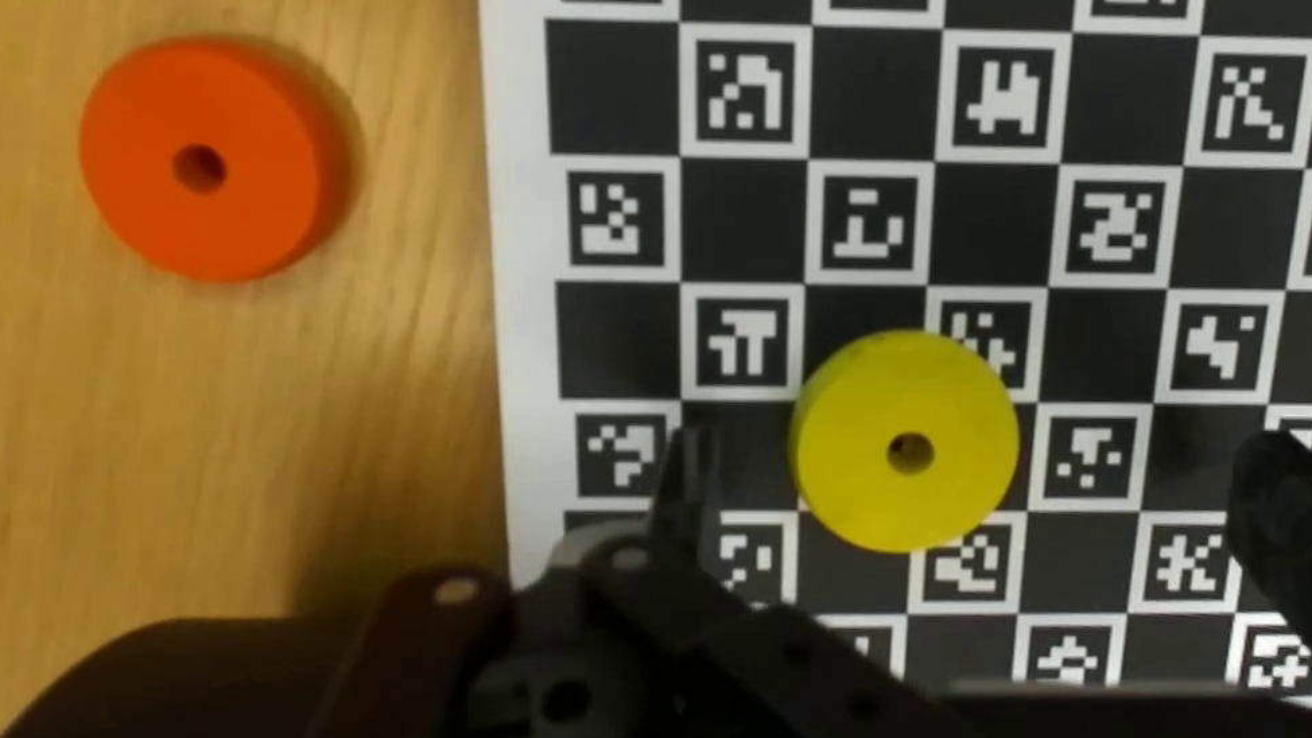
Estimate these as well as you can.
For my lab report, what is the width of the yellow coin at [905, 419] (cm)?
Maybe 3.6 centimetres.
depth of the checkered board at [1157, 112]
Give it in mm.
Its depth is about 155 millimetres.
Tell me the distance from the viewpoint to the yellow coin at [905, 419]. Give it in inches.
6.2 inches or so.
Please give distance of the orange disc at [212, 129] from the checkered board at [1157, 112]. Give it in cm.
Around 14.4 centimetres, point to point.
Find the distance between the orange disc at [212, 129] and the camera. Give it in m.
That's 0.148 metres.
